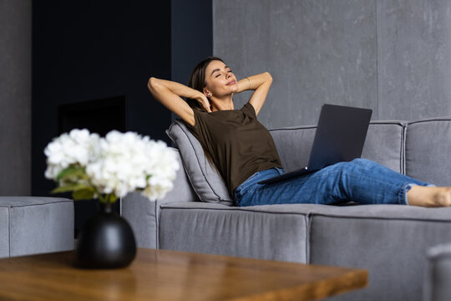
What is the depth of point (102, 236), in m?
1.155
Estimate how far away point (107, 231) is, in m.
1.137
